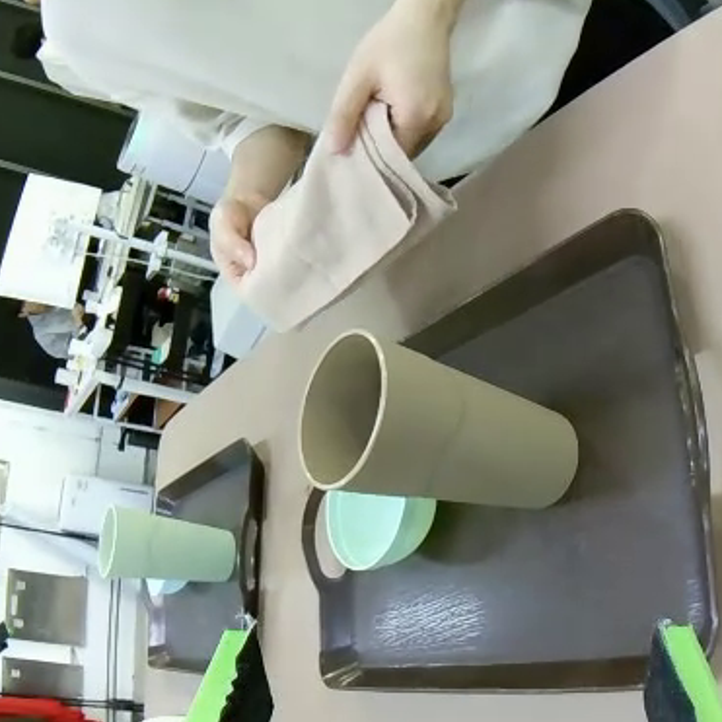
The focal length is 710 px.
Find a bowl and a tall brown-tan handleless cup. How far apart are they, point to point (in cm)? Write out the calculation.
Bowl: pixel (374, 532), depth: about 54.1 cm
Tall brown-tan handleless cup: pixel (396, 421), depth: about 33.8 cm
Gap in the image plane: about 8.6 cm
Depth gap = 54.1 - 33.8 = 20.3 cm
Distance = sqrt(gap in the image plane^2 + depth gap^2) = sqrt(8.6^2 + 20.3^2) = 22.0 cm
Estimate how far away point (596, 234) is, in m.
0.435
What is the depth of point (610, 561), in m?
0.410
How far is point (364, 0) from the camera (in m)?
0.491
